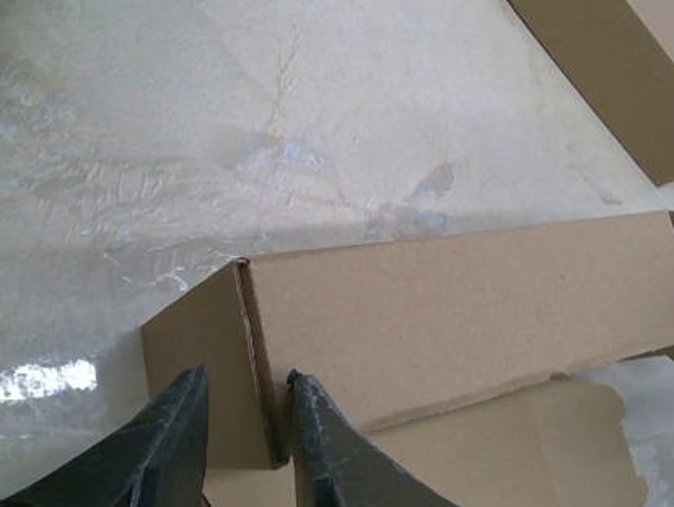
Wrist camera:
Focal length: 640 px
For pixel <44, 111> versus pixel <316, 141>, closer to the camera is pixel <44, 111>.
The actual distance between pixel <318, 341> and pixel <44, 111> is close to 148 millimeters.
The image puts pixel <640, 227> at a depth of 234 millimeters.
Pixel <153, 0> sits 268 millimeters from the camera.
